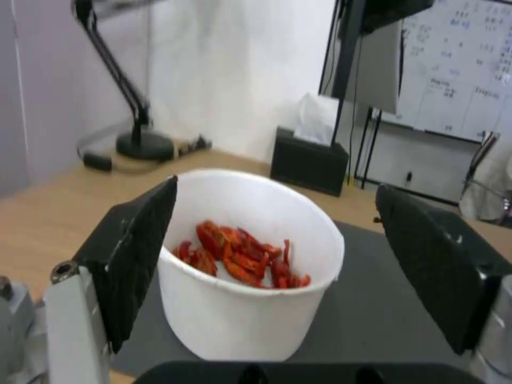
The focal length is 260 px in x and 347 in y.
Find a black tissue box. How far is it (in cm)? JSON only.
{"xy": [303, 163], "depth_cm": 71.0}
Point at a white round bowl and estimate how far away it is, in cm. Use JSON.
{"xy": [224, 319], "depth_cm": 23.7}
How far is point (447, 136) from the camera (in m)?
2.605
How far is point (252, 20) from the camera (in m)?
0.745
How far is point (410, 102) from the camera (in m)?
2.542
